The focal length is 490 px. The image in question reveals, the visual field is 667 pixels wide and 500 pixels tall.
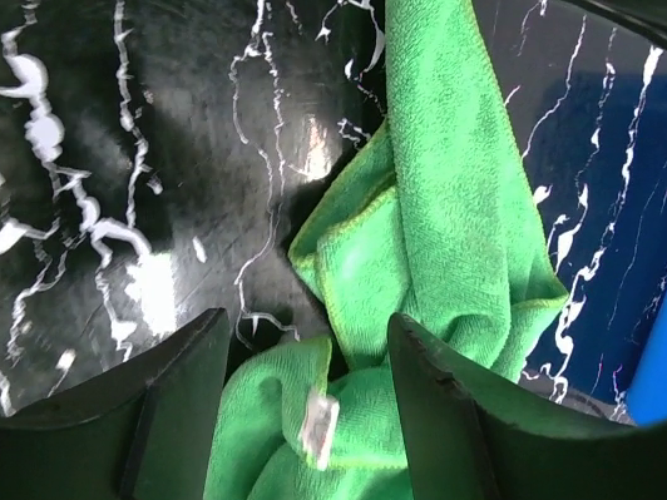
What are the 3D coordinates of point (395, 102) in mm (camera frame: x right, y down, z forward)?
(22, -52, 175)

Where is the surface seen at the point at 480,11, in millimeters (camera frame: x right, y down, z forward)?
(60, -97, 202)

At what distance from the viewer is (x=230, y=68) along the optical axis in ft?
0.519

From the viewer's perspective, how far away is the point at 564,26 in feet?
0.755

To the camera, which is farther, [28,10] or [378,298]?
[378,298]

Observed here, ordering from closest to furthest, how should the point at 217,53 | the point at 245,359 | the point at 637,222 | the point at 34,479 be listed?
1. the point at 34,479
2. the point at 217,53
3. the point at 245,359
4. the point at 637,222

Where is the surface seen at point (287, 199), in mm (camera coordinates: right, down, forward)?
(-18, -19, 187)

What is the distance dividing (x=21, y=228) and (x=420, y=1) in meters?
0.144

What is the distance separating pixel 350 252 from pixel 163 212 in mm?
70

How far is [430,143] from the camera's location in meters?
0.185

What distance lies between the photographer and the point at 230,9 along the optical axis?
0.498 feet

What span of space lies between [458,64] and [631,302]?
283mm

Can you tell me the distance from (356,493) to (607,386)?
283 mm

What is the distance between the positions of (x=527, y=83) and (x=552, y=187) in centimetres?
6.5

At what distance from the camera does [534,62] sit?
229 millimetres

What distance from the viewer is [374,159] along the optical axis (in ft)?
0.622

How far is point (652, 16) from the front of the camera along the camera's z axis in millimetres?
125

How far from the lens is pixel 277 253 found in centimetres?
19.3

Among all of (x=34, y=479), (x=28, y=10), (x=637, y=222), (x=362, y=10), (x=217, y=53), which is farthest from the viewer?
(x=637, y=222)

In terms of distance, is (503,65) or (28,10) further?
(503,65)

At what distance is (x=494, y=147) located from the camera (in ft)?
0.680

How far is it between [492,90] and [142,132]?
5.24 inches
